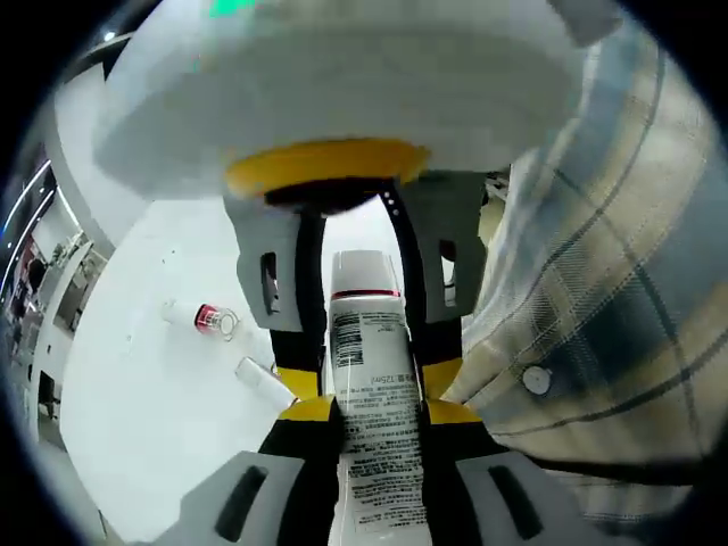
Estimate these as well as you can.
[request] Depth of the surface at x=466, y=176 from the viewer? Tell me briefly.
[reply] Approximately 72 millimeters.
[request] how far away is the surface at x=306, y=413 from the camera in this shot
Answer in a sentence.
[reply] I'd say 86 millimeters.
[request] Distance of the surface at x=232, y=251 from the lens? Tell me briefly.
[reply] 372 millimeters.
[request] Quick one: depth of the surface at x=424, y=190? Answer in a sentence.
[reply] I'd say 76 millimeters.
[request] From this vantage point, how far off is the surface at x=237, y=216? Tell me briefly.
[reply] Looks like 77 millimeters.
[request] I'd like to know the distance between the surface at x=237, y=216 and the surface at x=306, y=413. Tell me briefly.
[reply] About 82 millimeters, straight-line.
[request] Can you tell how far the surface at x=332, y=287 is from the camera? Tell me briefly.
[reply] Depth: 134 millimeters.
